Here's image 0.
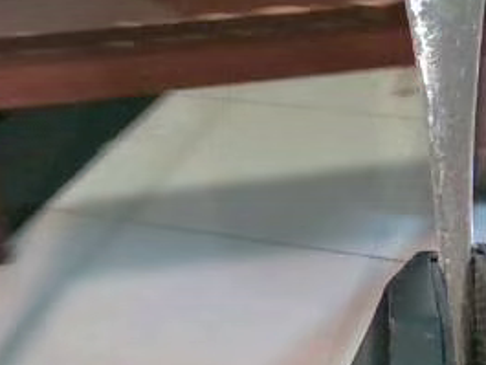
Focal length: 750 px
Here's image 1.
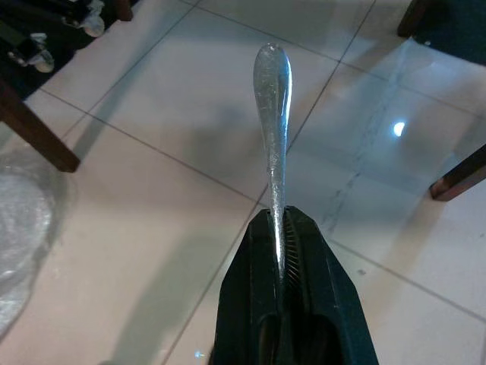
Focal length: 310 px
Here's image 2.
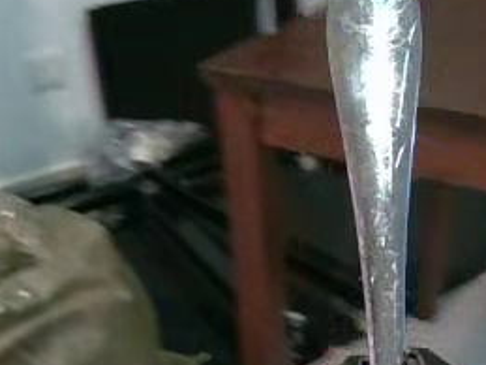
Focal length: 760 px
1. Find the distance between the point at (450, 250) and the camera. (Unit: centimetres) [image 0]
around 9.3 centimetres
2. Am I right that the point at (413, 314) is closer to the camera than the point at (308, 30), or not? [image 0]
yes
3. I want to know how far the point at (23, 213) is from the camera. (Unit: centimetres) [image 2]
around 100.5 centimetres
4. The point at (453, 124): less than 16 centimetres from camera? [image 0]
yes
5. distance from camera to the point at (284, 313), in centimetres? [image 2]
around 77.5 centimetres
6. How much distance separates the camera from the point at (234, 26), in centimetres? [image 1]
around 97.6 centimetres
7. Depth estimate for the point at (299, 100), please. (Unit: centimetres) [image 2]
around 63.7 centimetres
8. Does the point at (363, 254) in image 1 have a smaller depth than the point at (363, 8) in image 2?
no
